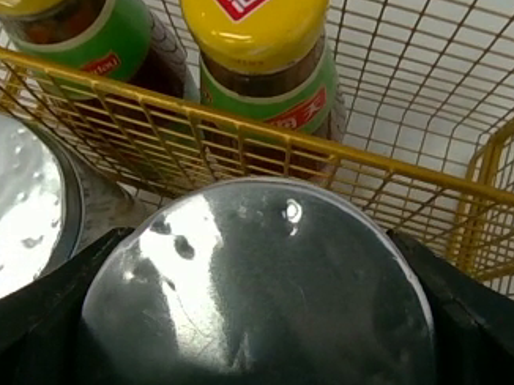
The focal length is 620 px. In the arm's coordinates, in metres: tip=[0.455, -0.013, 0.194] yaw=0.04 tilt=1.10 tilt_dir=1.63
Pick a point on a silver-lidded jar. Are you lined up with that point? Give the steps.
Silver-lidded jar: pixel (256, 365)
Spot straight below the gripper: (258, 243)
Offset right in the image ≈ 0.003 m
Offset up in the image ≈ -0.024 m
Image right, in the arm's axes = (cos(yaw), sin(yaw)) = (cos(0.04), sin(0.04)) = (0.999, 0.040)
Image up, in the arm's axes = (-sin(yaw), cos(yaw)) = (-0.040, 0.999)
Move = offset right × image right + offset up × image up = 0.003 × (0.999, 0.040) + (-0.024) × (-0.040, 0.999) = (0.004, -0.024) m
Target = tip + move = (0.455, -0.013) + (0.004, -0.024) = (0.459, -0.037) m
Length of the move = √(0.004² + (-0.024)²) = 0.024 m
Lined up (within 0.02 m)? 0.024 ≥ 0.02, so no
